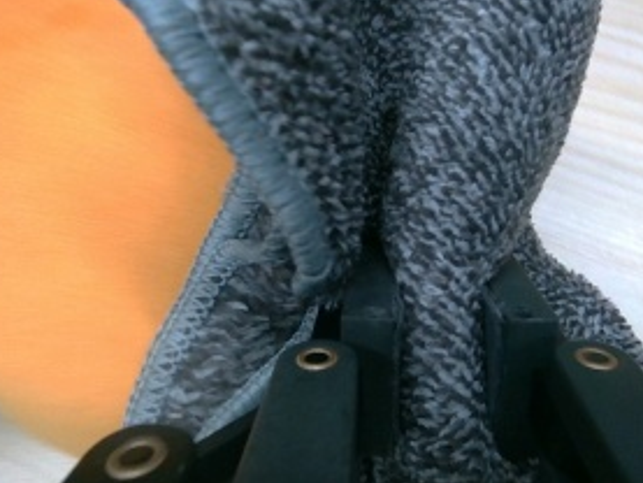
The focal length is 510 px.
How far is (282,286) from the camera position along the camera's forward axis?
89 millimetres

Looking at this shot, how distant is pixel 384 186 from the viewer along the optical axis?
0.09 metres

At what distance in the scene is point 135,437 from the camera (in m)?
0.06

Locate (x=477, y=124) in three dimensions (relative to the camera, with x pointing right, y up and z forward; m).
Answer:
(0.024, 0.018, 0.076)

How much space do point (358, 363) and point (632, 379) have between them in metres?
0.04

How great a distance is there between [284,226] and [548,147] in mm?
46

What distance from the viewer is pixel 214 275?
0.09 m

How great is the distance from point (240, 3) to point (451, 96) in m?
0.03

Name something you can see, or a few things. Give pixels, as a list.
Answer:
- orange plush [31,200]

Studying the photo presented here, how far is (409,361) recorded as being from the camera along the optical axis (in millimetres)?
78

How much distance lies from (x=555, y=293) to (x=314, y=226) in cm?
4.9

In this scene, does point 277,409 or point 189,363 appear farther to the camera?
point 189,363

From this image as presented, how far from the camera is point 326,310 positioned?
8.8 centimetres

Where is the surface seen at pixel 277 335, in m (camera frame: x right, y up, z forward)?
(-0.008, -0.017, 0.091)

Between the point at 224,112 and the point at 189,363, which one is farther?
the point at 189,363

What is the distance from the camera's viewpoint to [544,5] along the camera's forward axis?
0.07 m

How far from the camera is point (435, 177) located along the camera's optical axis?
7.8 cm
